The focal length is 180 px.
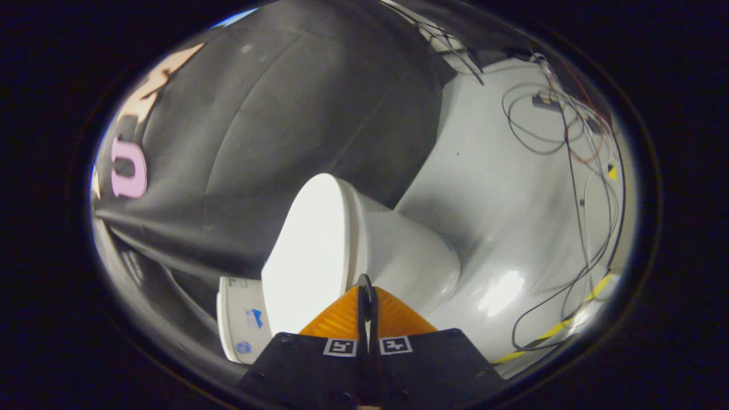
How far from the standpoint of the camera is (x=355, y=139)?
1.412 ft

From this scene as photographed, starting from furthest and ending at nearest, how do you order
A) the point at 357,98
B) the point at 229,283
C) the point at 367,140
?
1. the point at 367,140
2. the point at 357,98
3. the point at 229,283

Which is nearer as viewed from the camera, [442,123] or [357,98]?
[357,98]

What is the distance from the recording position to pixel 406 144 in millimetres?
498

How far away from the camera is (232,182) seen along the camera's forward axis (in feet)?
1.255

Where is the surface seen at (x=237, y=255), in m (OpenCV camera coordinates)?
(-0.477, 0.192, 0.515)

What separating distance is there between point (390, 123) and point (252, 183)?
1.362 ft

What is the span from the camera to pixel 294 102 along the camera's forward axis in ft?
1.066

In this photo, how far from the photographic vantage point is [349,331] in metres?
0.071

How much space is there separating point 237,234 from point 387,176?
52.8 centimetres

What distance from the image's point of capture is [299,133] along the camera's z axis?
37.2 centimetres

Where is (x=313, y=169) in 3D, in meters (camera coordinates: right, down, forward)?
(-0.141, -0.115, 0.437)

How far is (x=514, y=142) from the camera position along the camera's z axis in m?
0.282

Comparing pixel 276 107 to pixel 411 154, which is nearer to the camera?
pixel 276 107

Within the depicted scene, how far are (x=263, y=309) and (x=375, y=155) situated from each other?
0.532 meters

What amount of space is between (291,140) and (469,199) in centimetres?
43.5

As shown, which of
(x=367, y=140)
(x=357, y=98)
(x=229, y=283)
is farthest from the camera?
(x=367, y=140)

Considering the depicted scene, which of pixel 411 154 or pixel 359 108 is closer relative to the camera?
pixel 359 108

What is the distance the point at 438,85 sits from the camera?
418 mm

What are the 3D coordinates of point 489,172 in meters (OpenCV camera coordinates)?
(0.262, -0.091, 0.332)

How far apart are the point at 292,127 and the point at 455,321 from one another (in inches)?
23.70

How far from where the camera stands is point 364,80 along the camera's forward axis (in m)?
0.350

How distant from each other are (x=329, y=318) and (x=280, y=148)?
424 millimetres
